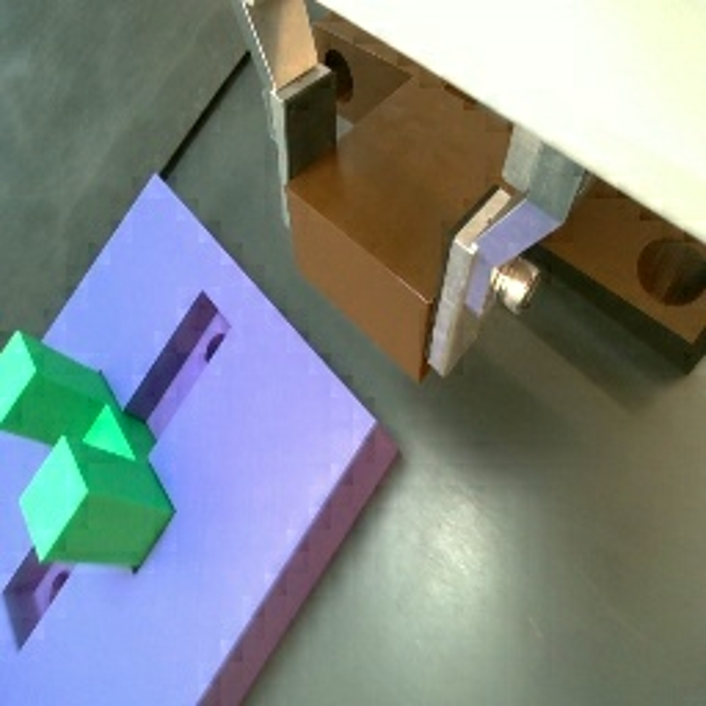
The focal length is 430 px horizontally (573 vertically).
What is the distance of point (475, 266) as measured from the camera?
0.368ft

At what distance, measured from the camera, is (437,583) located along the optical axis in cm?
22.8

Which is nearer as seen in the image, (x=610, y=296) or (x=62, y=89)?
(x=610, y=296)

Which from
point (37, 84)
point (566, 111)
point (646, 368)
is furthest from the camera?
point (37, 84)

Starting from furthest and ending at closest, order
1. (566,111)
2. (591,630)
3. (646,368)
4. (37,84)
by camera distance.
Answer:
(37,84) → (646,368) → (591,630) → (566,111)

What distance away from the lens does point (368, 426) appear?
0.208 m

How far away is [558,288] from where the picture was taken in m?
0.248

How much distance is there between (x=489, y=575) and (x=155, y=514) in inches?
6.84

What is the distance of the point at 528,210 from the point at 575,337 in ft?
0.527

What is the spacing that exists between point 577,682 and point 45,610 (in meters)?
0.303

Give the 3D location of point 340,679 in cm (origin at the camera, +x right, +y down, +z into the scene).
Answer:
(-0.2, 13.1, 23.1)

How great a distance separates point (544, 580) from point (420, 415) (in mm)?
90

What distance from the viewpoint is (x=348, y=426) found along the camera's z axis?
0.211 metres

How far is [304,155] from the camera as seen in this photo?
0.161m

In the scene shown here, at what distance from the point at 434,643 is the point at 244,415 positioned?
13.4cm

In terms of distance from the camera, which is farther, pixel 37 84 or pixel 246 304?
pixel 37 84

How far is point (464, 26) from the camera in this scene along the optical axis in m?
0.069

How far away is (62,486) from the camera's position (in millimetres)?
191

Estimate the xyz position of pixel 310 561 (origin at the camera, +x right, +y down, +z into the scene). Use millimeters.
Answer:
(-18, 80, 225)

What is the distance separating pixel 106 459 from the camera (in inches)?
8.43

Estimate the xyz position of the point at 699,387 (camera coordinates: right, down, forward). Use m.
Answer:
(0.175, 0.012, 0.211)

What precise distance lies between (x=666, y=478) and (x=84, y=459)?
0.907 ft

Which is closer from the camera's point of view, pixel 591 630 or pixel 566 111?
pixel 566 111
